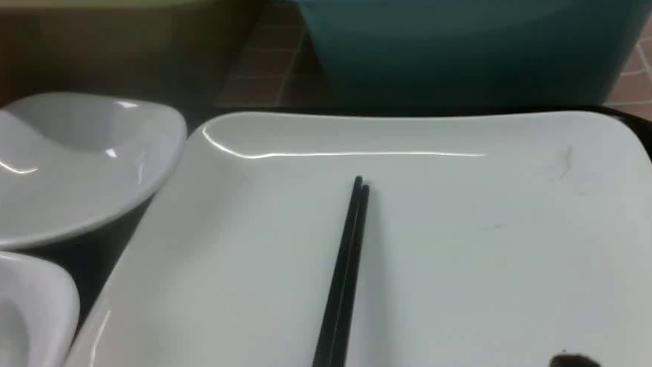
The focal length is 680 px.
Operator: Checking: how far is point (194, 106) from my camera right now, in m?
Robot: Looks like 0.461 m.
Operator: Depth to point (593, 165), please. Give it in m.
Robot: I'd say 0.353 m.
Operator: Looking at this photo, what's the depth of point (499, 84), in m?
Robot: Around 0.405 m.
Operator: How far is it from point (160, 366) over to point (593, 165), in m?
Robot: Just about 0.238 m.
